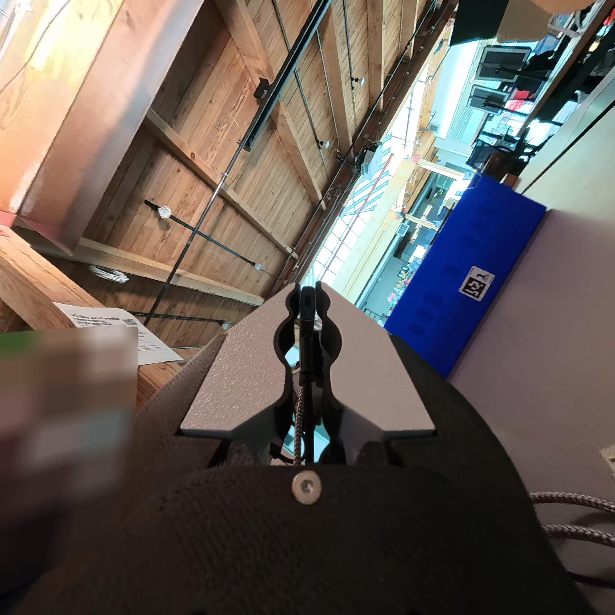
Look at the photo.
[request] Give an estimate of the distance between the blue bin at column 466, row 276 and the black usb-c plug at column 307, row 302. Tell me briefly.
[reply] roughly 30.7 centimetres
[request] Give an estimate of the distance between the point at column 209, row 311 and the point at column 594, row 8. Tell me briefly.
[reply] roughly 477.0 centimetres
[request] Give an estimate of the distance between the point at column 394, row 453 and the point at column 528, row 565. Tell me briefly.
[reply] roughly 2.5 centimetres
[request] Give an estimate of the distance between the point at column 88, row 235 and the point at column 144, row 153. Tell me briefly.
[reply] roughly 91.6 centimetres
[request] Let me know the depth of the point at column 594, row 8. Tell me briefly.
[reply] It's about 137.1 centimetres away.
